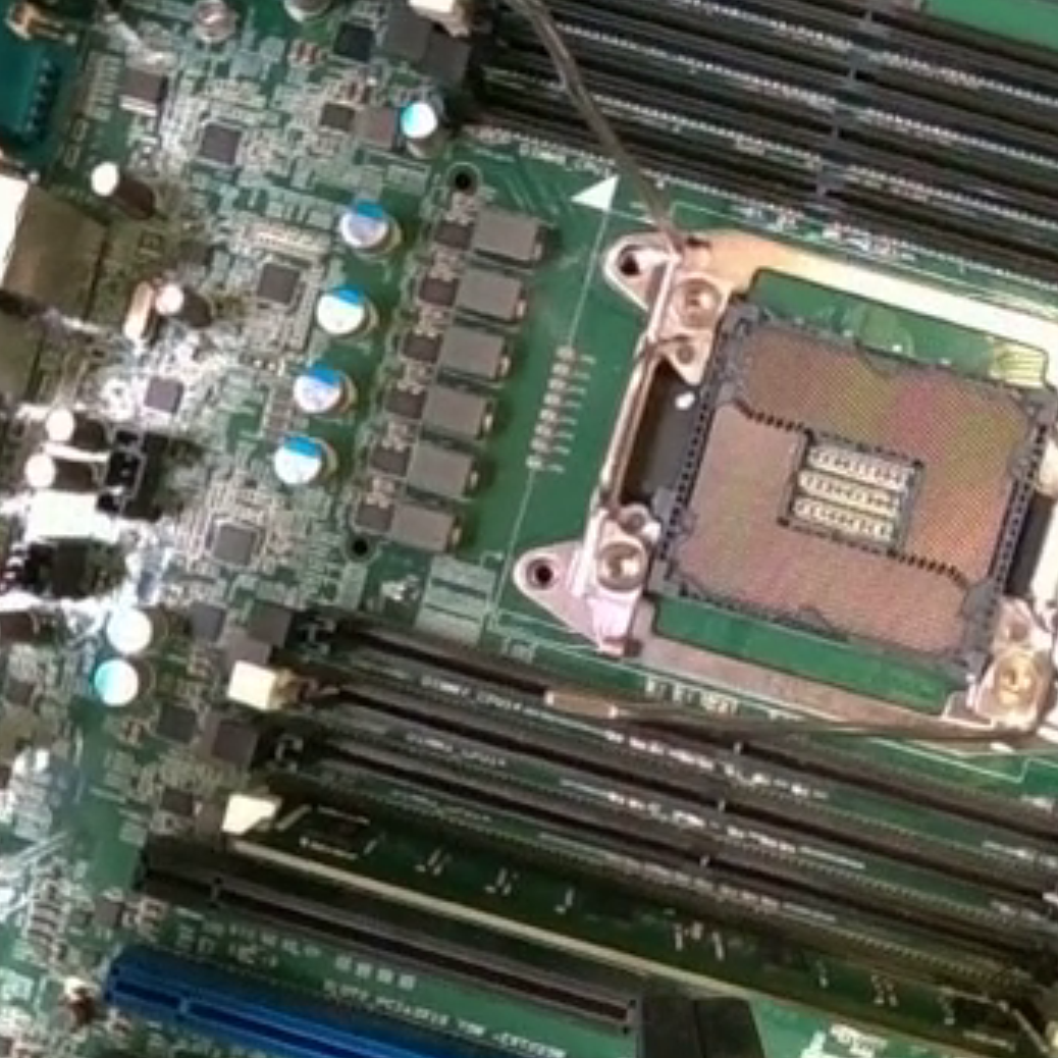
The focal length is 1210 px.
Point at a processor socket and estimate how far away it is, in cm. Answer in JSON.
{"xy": [848, 484], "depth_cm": 20.9}
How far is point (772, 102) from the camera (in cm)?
20.5
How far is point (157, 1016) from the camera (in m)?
0.208
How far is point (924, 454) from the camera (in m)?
0.208
